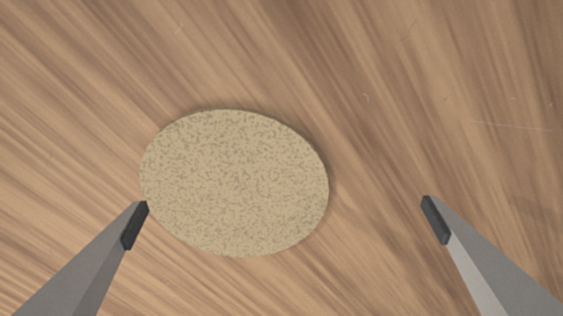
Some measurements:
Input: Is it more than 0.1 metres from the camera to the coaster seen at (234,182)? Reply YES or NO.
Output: YES.
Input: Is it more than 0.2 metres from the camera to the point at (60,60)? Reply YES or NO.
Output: NO.
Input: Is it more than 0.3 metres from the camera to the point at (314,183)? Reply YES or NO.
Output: NO.
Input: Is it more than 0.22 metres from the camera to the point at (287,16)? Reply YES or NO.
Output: NO.
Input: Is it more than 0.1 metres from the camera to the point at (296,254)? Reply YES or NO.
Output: YES.
